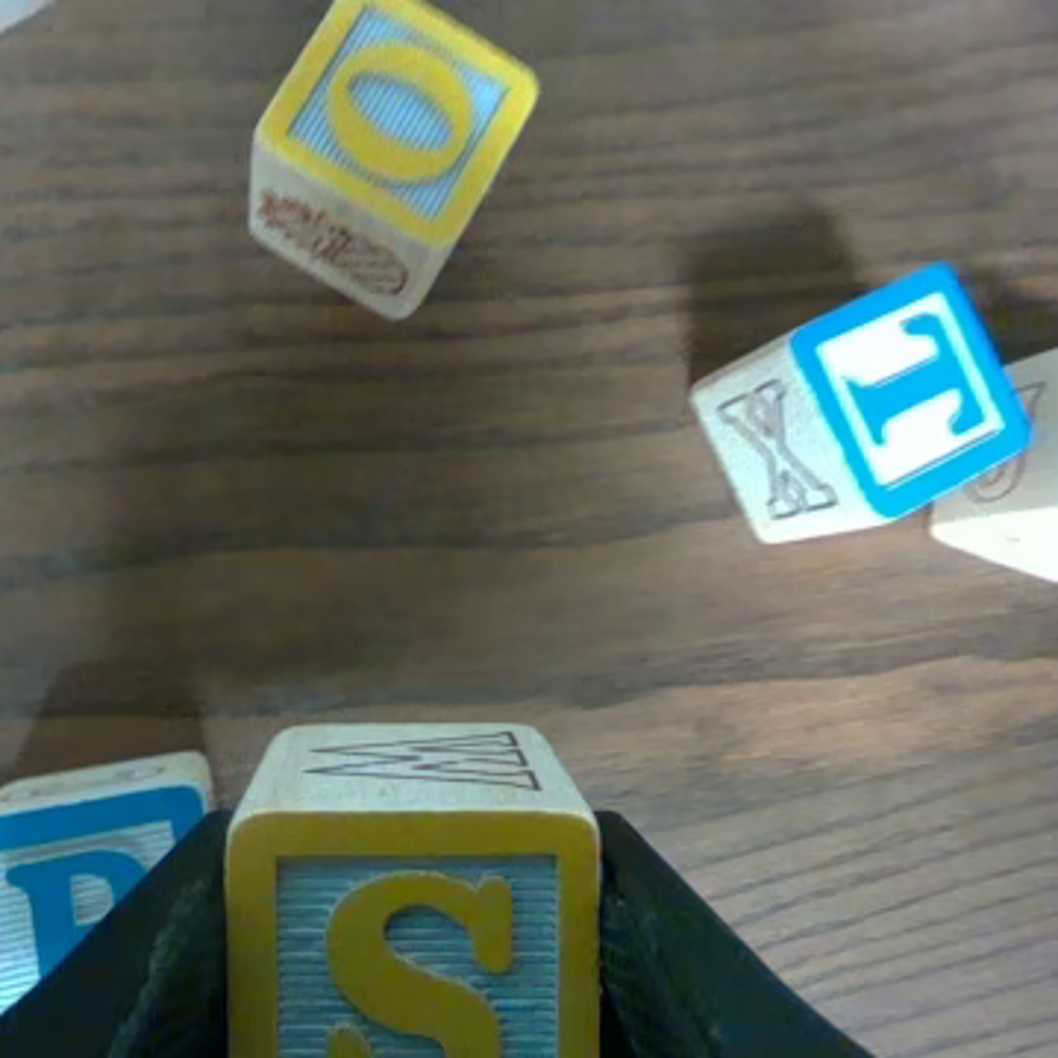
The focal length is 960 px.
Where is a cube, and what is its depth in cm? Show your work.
Location: (859, 415)
Edges: (815, 320), (908, 513)
Span in pixels = √((908 - 815)² + (513 - 320)²) = 214 px
True span ≈ 3.0 cm
Depth = focal length × true span / span in pixels = 960 × 3.0 / 214 = 13.5 cm
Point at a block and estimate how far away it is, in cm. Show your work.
Location: (409, 853)
Edges: (227, 890), (598, 890)
Span in pixels = 598 - 227 = 371 px
True span ≈ 3.0 cm
Depth = focal length × true span / span in pixels = 960 × 3.0 / 371 = 7.8 cm
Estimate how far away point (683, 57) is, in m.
0.170
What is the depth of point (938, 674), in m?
0.166
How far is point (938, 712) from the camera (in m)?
0.165
